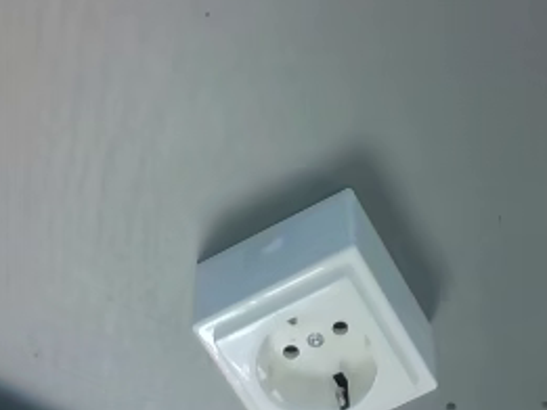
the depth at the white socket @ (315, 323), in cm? About 42.2 centimeters
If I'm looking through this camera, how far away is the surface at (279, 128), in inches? About 16.9 inches
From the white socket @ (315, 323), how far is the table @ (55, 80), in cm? About 11.7 centimeters
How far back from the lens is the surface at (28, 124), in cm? About 43.2 centimeters
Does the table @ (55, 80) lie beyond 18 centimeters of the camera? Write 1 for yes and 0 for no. 1
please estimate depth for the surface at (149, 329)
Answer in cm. About 46.4 centimeters
